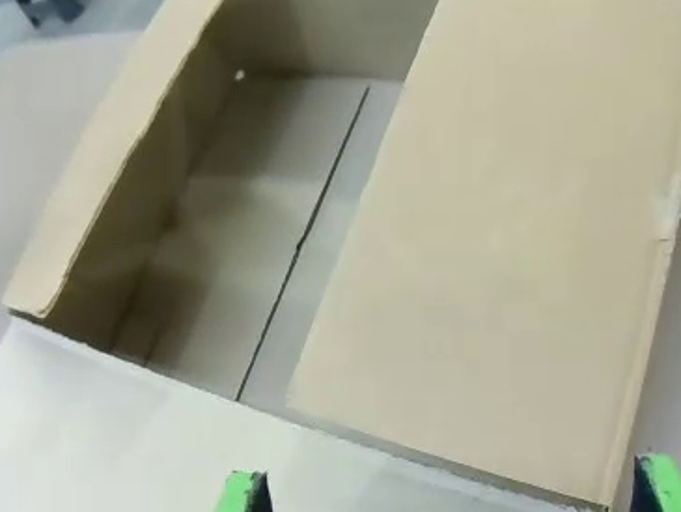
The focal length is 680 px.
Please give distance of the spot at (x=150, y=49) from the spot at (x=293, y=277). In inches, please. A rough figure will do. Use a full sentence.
The Euclidean distance from the spot at (x=150, y=49) to the spot at (x=293, y=277) measures 7 in.
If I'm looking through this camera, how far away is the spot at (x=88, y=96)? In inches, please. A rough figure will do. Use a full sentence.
The distance from the camera to the spot at (x=88, y=96) is 24 in.
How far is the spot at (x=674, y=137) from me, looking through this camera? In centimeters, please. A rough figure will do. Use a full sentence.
The spot at (x=674, y=137) appears at a camera distance of 26 cm.
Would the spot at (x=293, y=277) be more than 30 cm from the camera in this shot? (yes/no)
yes
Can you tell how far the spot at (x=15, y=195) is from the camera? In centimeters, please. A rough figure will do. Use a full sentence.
The camera sees the spot at (x=15, y=195) at a depth of 60 cm.
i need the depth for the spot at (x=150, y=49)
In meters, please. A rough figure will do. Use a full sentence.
The distance from the camera to the spot at (x=150, y=49) is 0.40 m.
